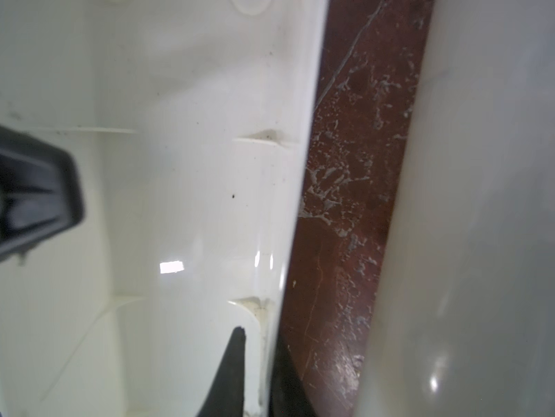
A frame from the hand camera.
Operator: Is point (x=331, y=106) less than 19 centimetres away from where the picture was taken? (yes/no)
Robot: yes
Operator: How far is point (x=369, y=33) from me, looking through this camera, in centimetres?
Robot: 13.6 centimetres
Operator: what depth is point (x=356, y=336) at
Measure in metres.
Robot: 0.147 metres
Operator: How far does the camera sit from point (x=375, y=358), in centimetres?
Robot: 14.3 centimetres
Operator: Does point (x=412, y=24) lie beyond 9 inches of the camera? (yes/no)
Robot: no
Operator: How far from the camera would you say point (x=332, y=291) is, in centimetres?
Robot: 15.3 centimetres
